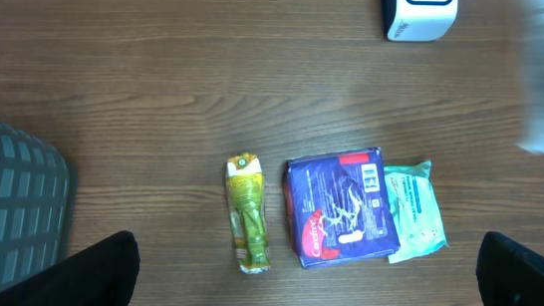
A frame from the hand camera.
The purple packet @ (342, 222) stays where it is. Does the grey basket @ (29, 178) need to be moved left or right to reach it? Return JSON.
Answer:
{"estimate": "right"}
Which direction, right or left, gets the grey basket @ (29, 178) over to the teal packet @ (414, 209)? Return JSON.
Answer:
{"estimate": "right"}
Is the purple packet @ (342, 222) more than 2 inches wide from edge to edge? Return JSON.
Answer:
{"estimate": true}
